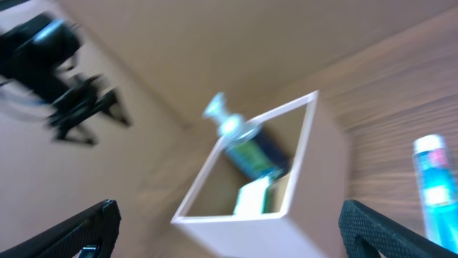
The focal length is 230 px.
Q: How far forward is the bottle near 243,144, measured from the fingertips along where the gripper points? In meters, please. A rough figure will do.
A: approximately 0.25 meters
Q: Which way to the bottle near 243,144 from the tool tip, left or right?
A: right
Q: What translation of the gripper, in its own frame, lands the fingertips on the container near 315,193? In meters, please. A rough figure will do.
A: right 0.09 meters, down 0.08 meters and forward 0.11 meters
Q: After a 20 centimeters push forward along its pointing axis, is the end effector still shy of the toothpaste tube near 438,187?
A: no
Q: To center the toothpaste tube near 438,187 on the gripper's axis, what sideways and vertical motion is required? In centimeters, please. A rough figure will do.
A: right 19 centimeters and down 6 centimeters
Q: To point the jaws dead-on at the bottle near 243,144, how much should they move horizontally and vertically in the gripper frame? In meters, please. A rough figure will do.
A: right 0.02 meters and down 0.11 meters
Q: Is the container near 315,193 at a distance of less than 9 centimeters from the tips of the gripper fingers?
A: no
